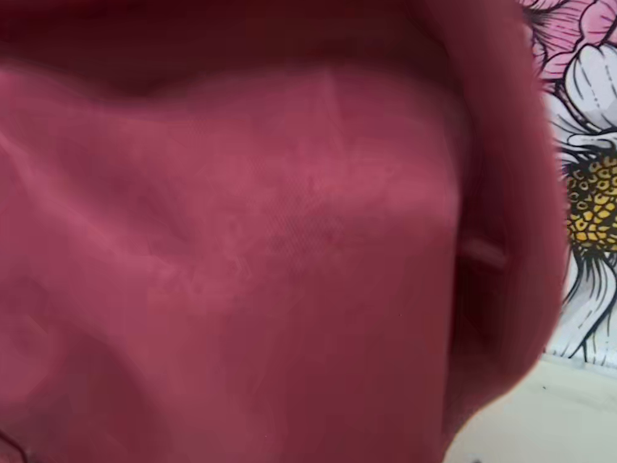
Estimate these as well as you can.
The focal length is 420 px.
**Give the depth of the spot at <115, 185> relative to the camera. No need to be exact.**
The spot at <115, 185> sits 6 cm from the camera.

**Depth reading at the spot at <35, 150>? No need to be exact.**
The spot at <35, 150> appears at a camera distance of 6 cm.

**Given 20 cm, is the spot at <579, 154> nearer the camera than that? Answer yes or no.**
No

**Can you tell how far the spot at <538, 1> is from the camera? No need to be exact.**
The z-distance from the camera to the spot at <538, 1> is 32 cm.

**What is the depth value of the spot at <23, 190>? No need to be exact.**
The range from the camera to the spot at <23, 190> is 6 cm.

